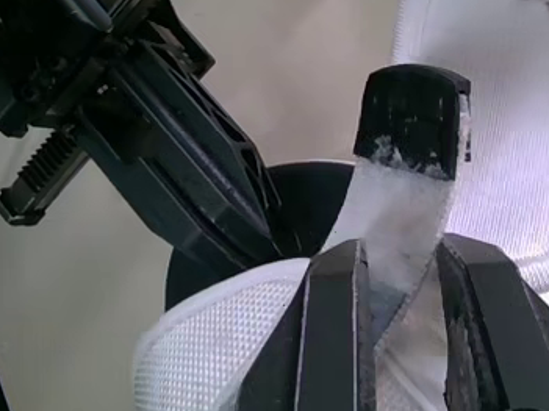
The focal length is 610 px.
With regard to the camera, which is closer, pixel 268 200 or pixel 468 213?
pixel 468 213

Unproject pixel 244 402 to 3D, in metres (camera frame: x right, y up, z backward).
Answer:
(-0.003, -0.021, -0.067)

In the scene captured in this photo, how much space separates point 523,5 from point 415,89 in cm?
3.6

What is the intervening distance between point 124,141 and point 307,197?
1.81 inches

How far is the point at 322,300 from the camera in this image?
80mm

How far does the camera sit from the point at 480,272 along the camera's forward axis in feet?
0.261

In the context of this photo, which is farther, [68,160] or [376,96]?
[68,160]

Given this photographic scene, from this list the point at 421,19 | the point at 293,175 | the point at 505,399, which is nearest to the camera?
the point at 505,399

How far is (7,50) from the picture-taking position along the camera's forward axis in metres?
0.148

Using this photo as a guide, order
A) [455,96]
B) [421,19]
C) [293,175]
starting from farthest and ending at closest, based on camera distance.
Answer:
[293,175]
[421,19]
[455,96]

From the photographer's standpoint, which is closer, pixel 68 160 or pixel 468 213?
pixel 468 213

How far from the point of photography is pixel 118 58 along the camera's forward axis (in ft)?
0.499

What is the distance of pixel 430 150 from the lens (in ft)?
0.290

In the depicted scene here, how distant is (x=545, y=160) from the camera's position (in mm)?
99

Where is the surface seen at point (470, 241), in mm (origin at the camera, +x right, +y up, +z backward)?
(31, -6, -92)

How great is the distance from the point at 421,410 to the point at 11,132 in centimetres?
11.5

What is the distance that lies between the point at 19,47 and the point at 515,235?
11.6 centimetres

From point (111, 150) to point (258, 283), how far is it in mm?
55

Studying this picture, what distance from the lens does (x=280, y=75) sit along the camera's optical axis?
19.3 centimetres

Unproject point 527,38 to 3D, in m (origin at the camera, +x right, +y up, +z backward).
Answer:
(0.047, 0.031, -0.109)

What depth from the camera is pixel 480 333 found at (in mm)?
68

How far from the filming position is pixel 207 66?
17.7cm
